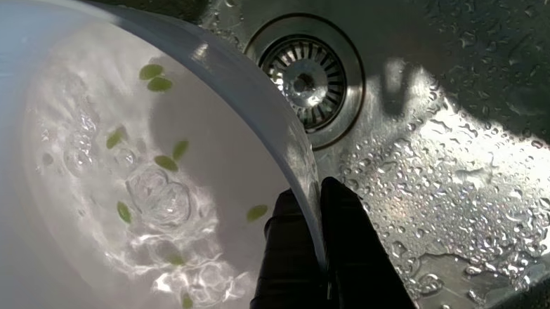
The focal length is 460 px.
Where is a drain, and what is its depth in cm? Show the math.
Pixel: (300, 50)
Endpoints: (277, 18), (351, 123)
Size in the image = √((351 − 277)² + (123 − 18)²) = 128 px
Actual size ≈ 10.5 cm
Depth = focal length × actual size ÷ size in the image = 460 × 10.5 ÷ 128 = 37.7 cm
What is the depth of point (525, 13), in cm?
30.7
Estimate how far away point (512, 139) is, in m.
0.34
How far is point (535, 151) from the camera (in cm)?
34.1
